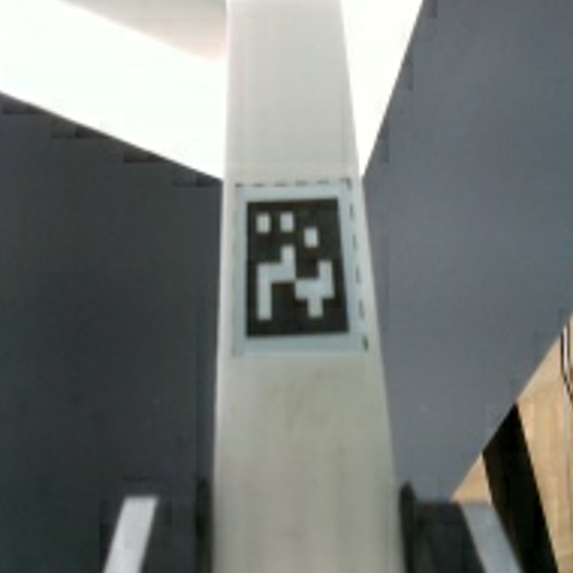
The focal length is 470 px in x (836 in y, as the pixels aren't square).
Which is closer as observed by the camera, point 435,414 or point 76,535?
point 435,414

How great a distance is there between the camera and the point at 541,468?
6.060 ft

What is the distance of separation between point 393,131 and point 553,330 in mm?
136

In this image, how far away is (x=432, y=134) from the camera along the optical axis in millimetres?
220

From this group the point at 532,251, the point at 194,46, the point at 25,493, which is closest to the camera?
the point at 194,46

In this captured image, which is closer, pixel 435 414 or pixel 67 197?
pixel 67 197

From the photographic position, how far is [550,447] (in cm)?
179.4

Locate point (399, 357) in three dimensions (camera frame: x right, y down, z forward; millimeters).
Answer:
(68, 24, 289)

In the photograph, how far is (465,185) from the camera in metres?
0.23

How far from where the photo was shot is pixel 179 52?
0.543ft

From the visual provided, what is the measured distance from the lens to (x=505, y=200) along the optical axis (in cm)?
24.0

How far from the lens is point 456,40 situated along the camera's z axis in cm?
20.1

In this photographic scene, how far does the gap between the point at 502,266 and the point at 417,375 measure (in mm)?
63

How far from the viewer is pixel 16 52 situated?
162mm

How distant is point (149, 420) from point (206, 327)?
66 millimetres

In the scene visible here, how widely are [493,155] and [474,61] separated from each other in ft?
0.11

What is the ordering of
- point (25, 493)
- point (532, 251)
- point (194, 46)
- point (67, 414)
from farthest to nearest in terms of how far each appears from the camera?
point (25, 493), point (67, 414), point (532, 251), point (194, 46)

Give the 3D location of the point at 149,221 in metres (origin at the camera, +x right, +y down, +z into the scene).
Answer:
(-0.068, -0.018, 0.234)

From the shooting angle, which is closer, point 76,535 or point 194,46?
point 194,46

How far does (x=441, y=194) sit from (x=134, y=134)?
0.15m

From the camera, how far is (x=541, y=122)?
0.22 meters

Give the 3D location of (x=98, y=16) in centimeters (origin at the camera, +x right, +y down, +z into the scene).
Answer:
(-6.4, -5.1, 15.9)

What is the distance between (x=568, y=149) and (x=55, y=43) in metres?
0.22
